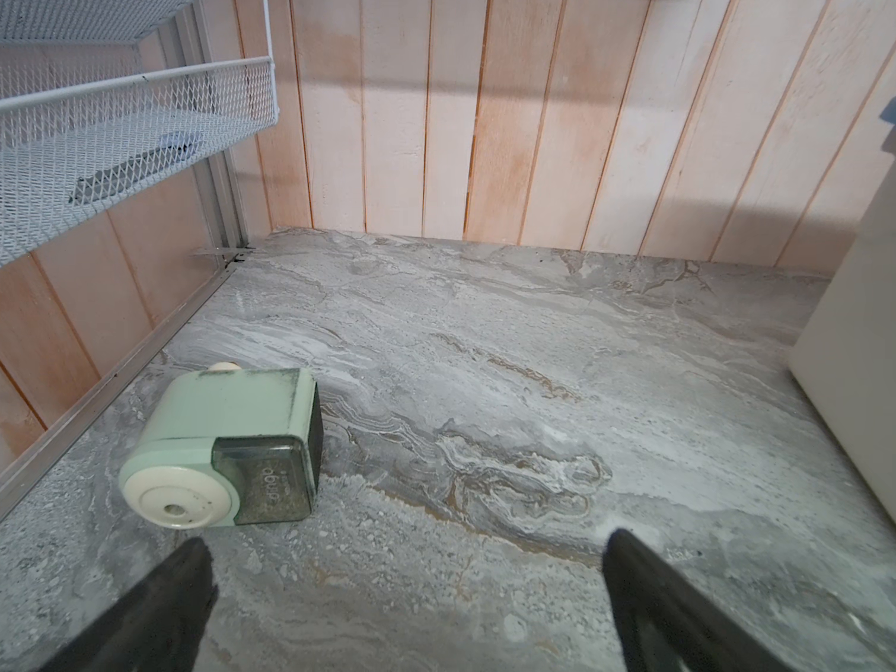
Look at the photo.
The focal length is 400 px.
> For alignment with the mint-green pencil sharpener, what lateral step should the arm take, in mm? Use signs: + is right.
-81
> depth from camera for the mint-green pencil sharpener
In mm, please.
181
